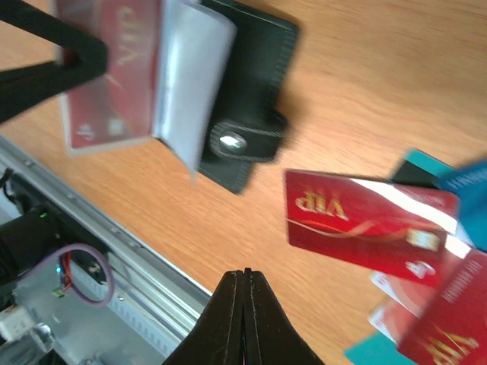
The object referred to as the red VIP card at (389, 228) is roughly 8 cm long.
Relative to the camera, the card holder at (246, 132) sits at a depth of 15 cm.
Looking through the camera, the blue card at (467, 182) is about 13 cm away.
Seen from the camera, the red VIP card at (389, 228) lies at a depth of 15 cm.
